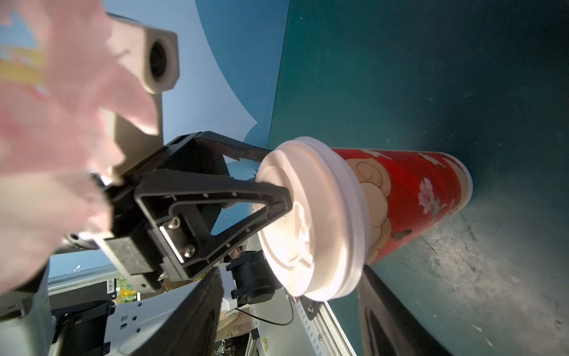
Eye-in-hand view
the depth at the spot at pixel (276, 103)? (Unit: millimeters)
498

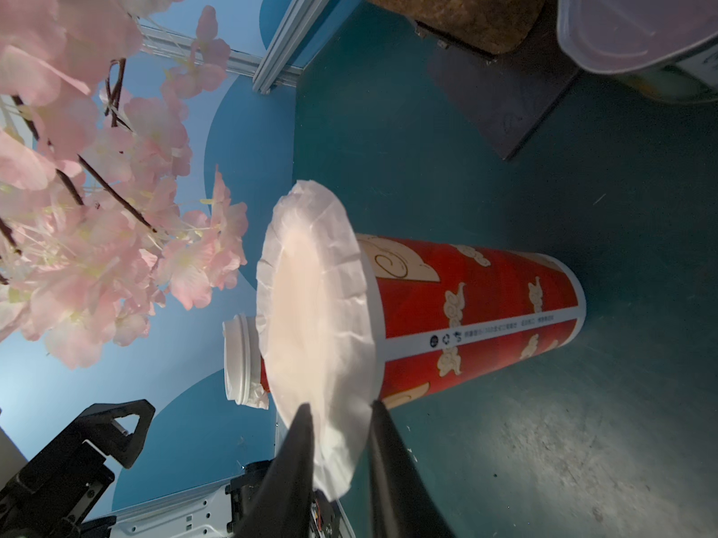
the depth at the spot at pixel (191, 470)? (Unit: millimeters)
791

